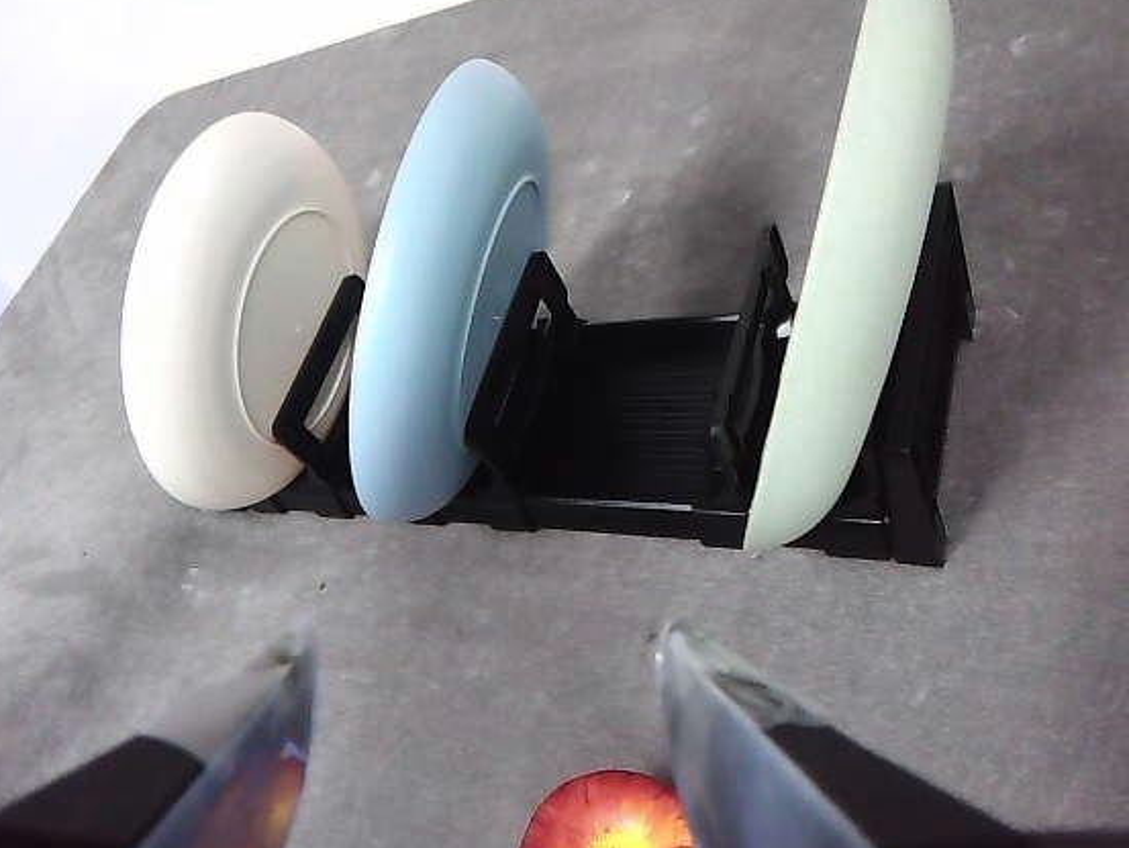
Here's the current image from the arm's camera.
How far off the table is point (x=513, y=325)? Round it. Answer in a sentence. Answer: Point (x=513, y=325) is 7 cm above the table.
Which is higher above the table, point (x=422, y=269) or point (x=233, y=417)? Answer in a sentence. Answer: The one that's higher is point (x=422, y=269).
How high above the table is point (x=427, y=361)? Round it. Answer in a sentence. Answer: Point (x=427, y=361) is 14 cm above the table.
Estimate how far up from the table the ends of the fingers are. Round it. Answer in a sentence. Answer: To bring its tips level with the table, the hand must descend 24 cm.
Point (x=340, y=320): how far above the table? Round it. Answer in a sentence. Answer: Relative to the table, the height of point (x=340, y=320) is 7 cm.
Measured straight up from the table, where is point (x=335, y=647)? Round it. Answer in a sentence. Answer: Measured up from the table, point (x=335, y=647) is at 0 cm.
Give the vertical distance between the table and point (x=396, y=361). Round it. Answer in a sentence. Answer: Point (x=396, y=361) is 15 cm above the table.
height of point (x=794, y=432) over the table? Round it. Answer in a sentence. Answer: Point (x=794, y=432) is 13 cm above the table.
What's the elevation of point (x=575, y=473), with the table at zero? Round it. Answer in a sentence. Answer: Measured up from the table, point (x=575, y=473) is at 0 cm.
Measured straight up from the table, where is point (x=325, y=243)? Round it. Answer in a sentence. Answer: Point (x=325, y=243) is 10 cm above the table.
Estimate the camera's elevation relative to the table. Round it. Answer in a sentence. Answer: The lens's height over the table is 34 cm.
